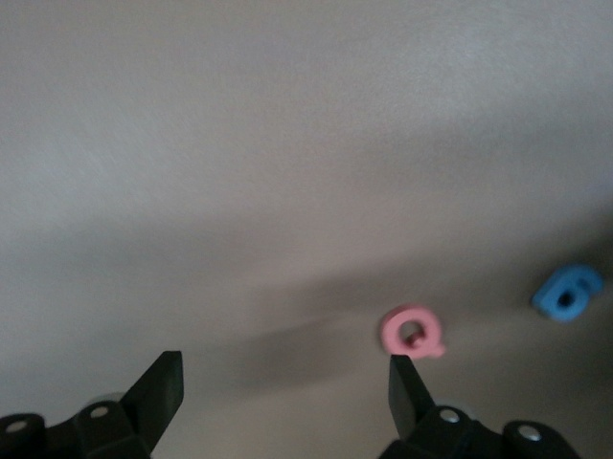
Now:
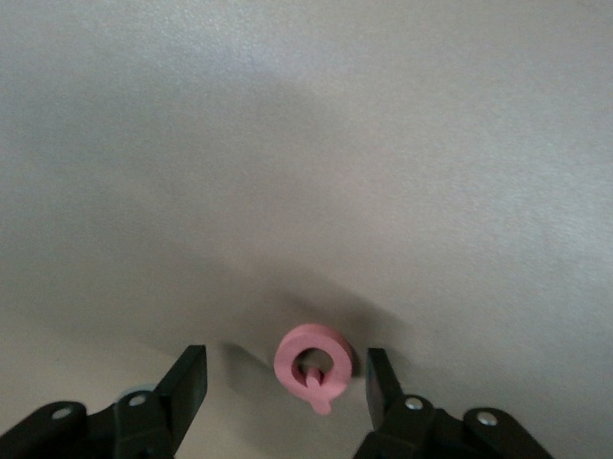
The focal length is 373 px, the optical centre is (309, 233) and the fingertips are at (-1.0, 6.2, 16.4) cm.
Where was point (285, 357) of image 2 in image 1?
[389, 333]
